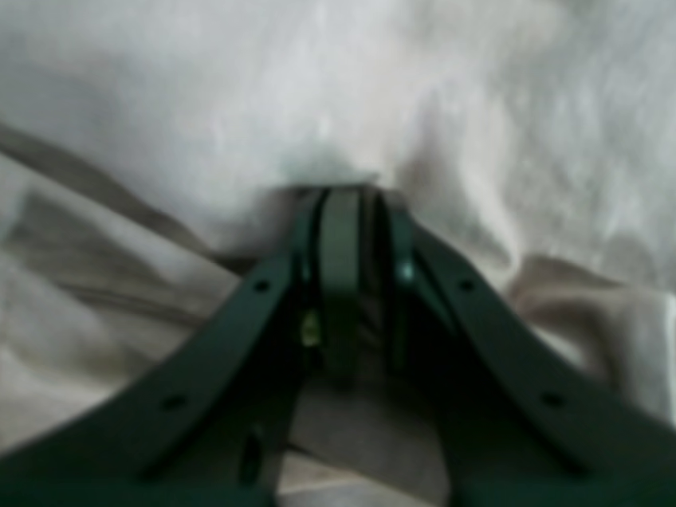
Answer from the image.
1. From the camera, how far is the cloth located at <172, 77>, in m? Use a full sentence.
In camera coordinates, the cloth located at <172, 77> has a depth of 0.105 m.
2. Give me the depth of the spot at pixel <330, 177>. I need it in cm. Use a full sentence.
The camera is separated from the spot at pixel <330, 177> by 11.2 cm.
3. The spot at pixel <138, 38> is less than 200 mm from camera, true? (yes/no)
Yes.
